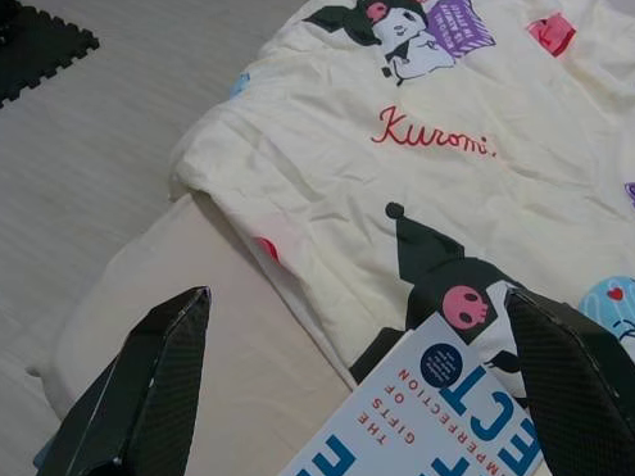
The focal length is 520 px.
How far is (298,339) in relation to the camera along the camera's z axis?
460mm

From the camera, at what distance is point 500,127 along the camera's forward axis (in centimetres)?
57.1

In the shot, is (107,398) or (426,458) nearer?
(107,398)

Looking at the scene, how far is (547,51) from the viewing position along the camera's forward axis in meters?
0.649

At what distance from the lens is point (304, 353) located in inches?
17.81

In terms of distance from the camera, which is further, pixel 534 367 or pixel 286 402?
pixel 286 402

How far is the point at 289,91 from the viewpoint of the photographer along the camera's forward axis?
0.596 m

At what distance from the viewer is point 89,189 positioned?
1.047 metres

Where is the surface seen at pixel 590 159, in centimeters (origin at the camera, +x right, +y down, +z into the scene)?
(28.3, -8.0, 55.4)

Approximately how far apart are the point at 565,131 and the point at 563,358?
552mm

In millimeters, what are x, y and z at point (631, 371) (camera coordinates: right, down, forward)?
(47, 20, 80)

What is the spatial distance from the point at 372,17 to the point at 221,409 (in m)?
0.515

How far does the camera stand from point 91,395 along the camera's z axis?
0.076 m

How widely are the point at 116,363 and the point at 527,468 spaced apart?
1.262 ft

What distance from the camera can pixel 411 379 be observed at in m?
0.388

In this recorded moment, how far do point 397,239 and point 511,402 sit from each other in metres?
0.162

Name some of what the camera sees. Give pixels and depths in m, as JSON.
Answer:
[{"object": "white book", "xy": [407, 462], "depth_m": 0.369}]
